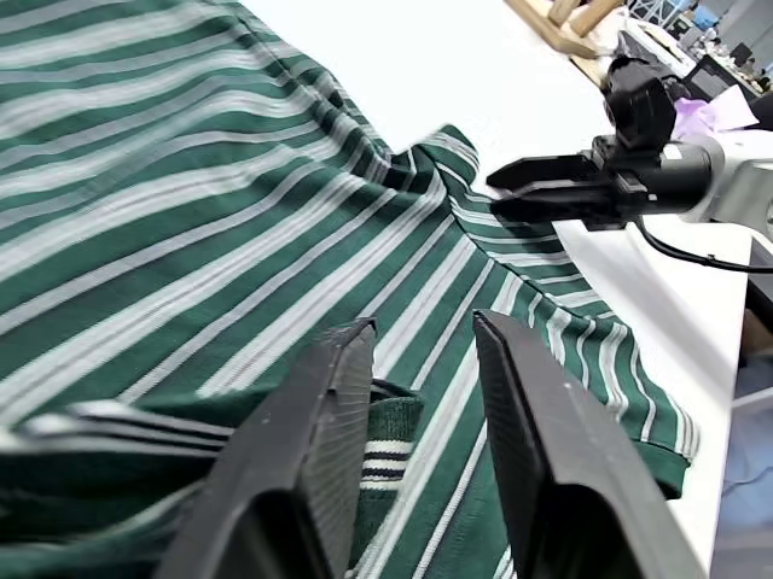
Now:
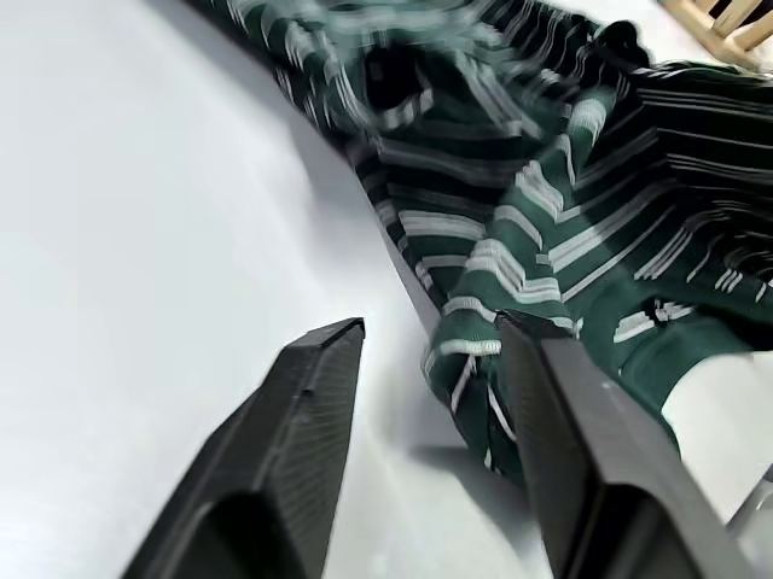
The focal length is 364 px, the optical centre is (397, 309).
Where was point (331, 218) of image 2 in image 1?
out of view
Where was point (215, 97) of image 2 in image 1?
out of view
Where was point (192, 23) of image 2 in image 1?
out of view
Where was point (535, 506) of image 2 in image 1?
on the gripper
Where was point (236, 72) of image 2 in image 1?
out of view
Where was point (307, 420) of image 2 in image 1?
on the gripper
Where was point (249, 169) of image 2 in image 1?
out of view
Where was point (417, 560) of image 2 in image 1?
out of view
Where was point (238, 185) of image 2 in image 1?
out of view
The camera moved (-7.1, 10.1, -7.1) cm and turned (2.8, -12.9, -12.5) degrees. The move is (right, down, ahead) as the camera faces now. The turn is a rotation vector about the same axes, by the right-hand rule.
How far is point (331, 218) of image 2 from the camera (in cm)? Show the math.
In image 1: out of view, so can't triangulate
Depth ≈ 16.6 cm
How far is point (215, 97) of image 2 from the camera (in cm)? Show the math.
In image 1: out of view, so can't triangulate
Depth ≈ 17.2 cm
